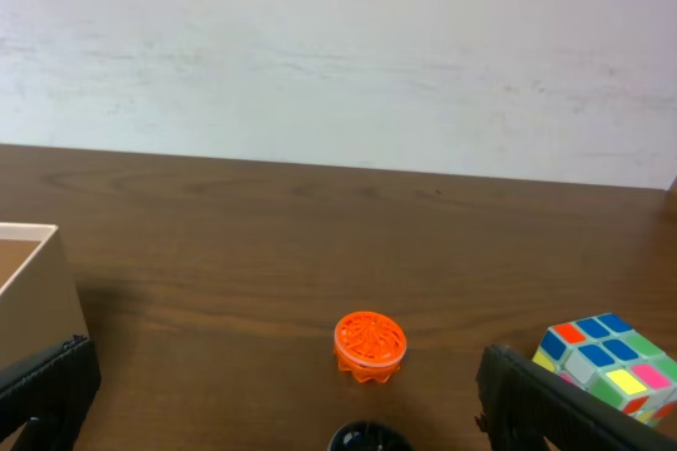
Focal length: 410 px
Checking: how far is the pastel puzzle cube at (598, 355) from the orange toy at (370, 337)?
Roughly 0.139 metres in a straight line.
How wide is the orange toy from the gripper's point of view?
0.050 metres wide.
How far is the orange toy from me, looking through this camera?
I'd say 0.295 metres.
